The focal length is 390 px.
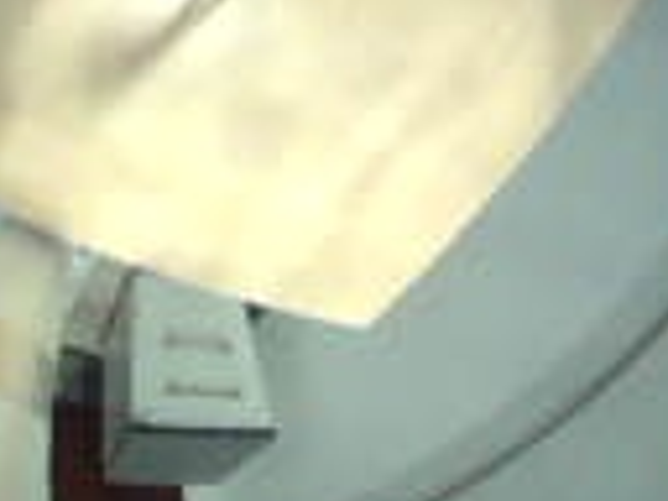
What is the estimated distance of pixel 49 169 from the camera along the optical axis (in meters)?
0.214

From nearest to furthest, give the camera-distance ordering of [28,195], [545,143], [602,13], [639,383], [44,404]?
1. [44,404]
2. [28,195]
3. [602,13]
4. [639,383]
5. [545,143]

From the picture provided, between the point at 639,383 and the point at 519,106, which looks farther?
the point at 639,383

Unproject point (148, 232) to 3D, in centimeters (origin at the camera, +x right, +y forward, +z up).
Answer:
(-13.4, 27.3, 0.8)

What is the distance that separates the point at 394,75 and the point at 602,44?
23.5 centimetres

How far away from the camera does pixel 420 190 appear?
335 millimetres

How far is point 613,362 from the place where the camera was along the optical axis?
629mm

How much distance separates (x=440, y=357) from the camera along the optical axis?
0.888 m

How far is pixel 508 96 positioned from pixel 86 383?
1.867 meters

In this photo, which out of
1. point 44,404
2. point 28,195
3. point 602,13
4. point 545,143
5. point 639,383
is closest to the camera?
point 44,404

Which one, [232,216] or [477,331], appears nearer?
[232,216]

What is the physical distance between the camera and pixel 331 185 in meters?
0.297

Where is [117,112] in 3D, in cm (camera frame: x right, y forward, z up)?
(-13.0, 20.4, 7.5)

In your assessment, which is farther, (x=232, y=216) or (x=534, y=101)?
(x=534, y=101)

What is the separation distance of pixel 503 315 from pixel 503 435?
0.243 metres

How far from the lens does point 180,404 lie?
1006 mm

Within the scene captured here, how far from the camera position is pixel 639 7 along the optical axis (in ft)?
1.987

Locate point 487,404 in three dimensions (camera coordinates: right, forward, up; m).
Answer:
(0.306, 0.788, -0.328)

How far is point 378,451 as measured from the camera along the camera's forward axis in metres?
0.951

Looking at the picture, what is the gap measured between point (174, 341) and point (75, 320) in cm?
58.4

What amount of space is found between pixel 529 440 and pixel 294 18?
827mm

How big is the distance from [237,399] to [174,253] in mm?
928

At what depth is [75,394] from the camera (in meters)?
1.491
